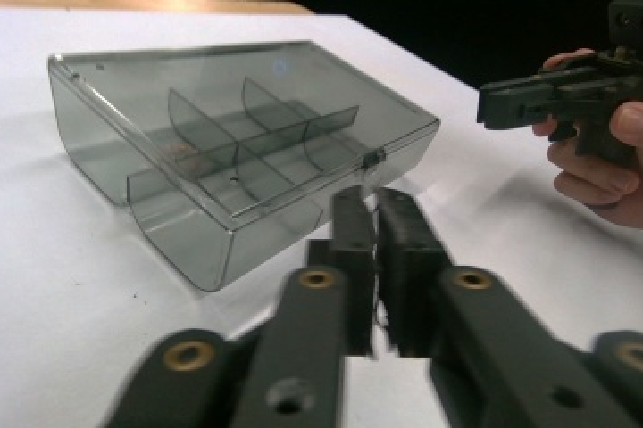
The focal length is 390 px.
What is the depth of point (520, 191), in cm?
33.3
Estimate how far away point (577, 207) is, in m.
0.344
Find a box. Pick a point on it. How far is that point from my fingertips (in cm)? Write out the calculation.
Where the fingertips would meet: pixel (364, 221), depth: about 11.2 cm
Box: pixel (218, 136), depth: about 22.1 cm
Forward = object depth - fingertip depth = 22.1 - 11.2 = 10.9 cm
Right of the fingertips: about -7.4 cm
Down from the fingertips: about -4.6 cm
Total distance = sqrt(forward^2 + right^2 + down^2) = sqrt(10.9^2 + (-7.4)^2 + (-4.6)^2) = 14.0 cm
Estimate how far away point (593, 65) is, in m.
0.264
